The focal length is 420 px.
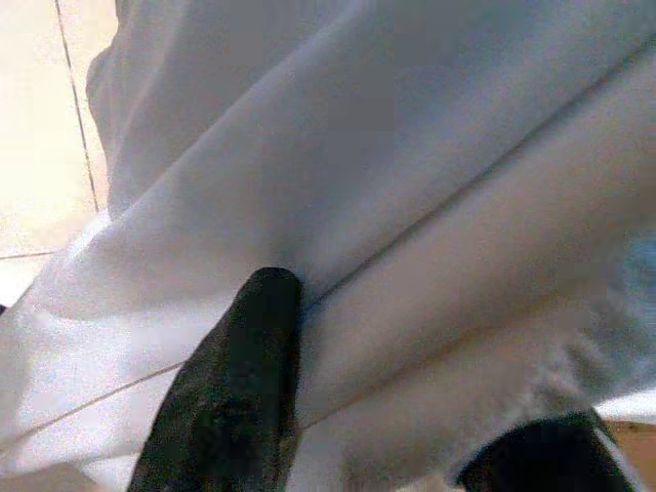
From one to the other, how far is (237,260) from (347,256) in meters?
0.03

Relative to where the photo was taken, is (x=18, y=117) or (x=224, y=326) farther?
(x=18, y=117)

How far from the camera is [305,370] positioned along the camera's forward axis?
7.6 cm

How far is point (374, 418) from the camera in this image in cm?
6.7

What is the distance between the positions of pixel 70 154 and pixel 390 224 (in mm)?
756

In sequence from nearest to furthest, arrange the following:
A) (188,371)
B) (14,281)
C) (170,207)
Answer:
1. (188,371)
2. (170,207)
3. (14,281)

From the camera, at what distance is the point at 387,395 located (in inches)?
2.64

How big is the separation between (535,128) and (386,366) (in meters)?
0.05

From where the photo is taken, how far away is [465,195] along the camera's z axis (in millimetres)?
68

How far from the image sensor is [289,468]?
0.07 meters

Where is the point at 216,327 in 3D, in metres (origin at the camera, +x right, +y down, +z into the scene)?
(-0.021, 0.016, 0.077)

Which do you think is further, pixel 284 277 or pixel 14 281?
pixel 14 281

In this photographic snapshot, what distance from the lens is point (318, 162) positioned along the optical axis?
0.08 m

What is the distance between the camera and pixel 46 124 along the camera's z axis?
0.66 m

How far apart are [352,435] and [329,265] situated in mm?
32

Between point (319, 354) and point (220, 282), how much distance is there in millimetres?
37

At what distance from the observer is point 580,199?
70 millimetres

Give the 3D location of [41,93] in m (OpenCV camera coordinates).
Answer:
(-0.474, -0.243, 0.672)

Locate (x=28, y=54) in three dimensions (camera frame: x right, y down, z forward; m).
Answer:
(-0.500, -0.309, 0.678)

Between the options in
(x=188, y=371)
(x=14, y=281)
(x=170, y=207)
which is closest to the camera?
(x=188, y=371)

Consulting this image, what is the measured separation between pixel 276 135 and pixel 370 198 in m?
0.02

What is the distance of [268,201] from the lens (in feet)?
0.29

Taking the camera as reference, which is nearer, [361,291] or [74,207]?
[361,291]
